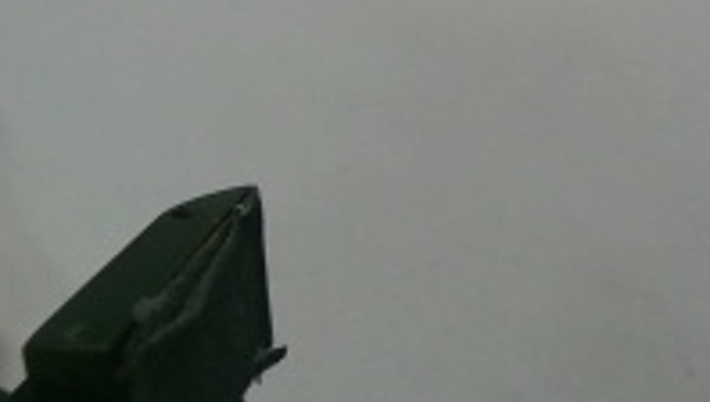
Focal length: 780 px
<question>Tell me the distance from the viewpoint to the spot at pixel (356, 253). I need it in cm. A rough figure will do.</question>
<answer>approximately 18 cm</answer>
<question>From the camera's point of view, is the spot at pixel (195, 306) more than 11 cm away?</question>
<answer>no</answer>
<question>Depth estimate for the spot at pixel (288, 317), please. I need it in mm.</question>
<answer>approximately 173 mm</answer>
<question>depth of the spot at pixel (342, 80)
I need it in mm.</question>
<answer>approximately 204 mm</answer>
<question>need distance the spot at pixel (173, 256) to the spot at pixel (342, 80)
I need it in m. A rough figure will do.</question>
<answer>approximately 0.13 m</answer>
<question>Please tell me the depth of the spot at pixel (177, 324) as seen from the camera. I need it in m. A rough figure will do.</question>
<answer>approximately 0.07 m</answer>
